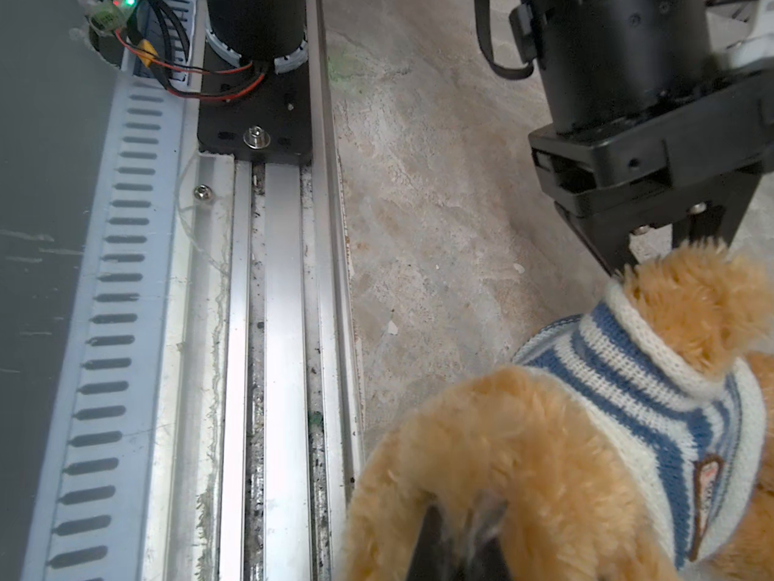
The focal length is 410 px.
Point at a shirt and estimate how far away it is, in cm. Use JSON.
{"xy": [643, 366], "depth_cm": 13.9}
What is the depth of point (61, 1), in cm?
28.2
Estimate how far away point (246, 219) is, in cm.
26.2
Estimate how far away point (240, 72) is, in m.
0.290
